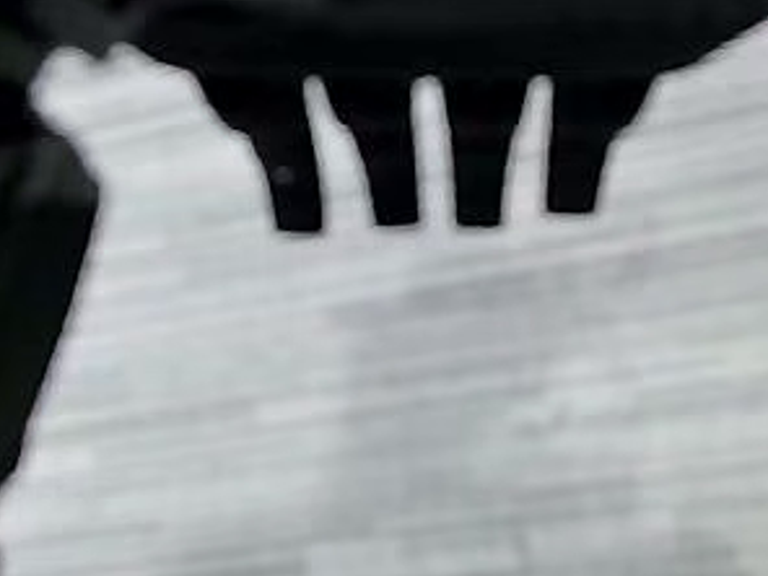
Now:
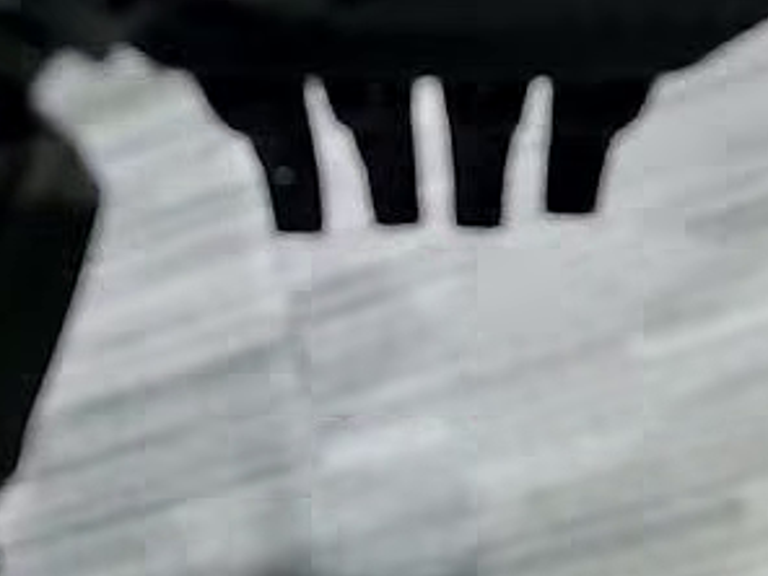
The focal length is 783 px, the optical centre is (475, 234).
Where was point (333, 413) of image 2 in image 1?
hidden
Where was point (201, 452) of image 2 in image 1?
out of view
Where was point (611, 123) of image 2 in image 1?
on the gripper
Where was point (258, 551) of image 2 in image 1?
out of view
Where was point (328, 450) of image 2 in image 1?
hidden
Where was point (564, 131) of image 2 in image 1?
on the gripper
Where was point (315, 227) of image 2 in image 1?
on the gripper
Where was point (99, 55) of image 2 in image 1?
on the gripper
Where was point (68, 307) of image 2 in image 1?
on the gripper
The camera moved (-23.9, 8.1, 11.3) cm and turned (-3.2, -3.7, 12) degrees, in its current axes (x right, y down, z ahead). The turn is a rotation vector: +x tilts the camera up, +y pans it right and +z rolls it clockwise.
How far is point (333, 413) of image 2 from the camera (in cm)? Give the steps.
Same point in image 1: hidden, so can't triangulate
Depth by eye ≈ 74.5 cm
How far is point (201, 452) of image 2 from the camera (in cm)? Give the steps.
Same point in image 1: out of view, so can't triangulate
Depth by eye ≈ 80.1 cm
